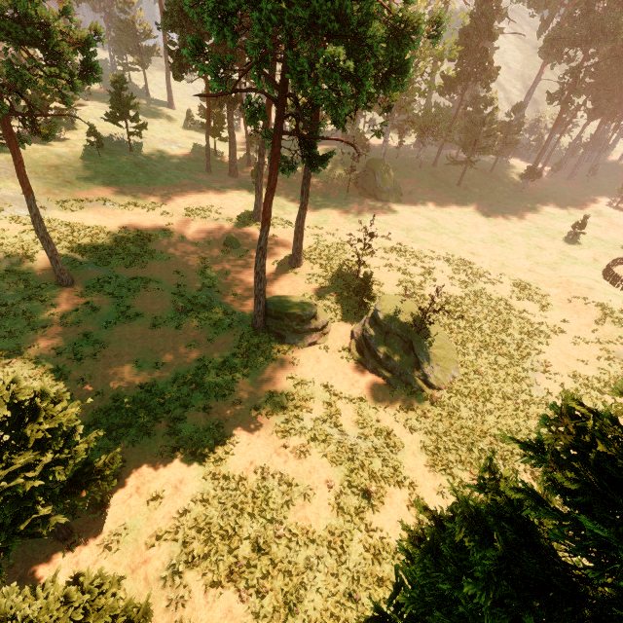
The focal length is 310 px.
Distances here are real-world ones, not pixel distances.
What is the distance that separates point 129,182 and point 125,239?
13.0 metres

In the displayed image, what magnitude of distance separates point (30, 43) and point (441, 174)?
58810mm

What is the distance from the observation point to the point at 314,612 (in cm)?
1065

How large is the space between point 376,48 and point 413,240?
28.9 metres

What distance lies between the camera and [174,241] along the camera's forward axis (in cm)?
2969

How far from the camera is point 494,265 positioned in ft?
117

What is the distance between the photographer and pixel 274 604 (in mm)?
10539

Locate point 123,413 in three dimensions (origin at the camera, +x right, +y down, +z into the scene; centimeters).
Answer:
(-975, 527, 1612)

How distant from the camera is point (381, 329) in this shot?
21.2 meters

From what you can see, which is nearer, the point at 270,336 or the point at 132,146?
the point at 270,336

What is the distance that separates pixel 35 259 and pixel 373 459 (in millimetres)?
26958

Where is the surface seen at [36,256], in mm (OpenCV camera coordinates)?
(-20387, -4077, 23094)

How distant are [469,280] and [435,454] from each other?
68.7 ft

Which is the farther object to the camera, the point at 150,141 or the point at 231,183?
the point at 150,141

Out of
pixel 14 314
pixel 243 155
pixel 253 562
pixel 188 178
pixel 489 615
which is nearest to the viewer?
pixel 489 615

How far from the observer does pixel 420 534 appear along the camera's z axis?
6.37m

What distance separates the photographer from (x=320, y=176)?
5281 cm

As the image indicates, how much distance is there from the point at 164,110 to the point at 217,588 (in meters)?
77.6

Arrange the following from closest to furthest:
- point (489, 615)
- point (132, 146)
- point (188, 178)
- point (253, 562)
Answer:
point (489, 615), point (253, 562), point (188, 178), point (132, 146)

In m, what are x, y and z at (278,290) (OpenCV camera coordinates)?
(-2.85, -1.83, 27.25)

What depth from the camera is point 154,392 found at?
1731 centimetres

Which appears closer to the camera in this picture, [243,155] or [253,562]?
[253,562]

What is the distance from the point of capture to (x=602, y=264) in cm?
3906
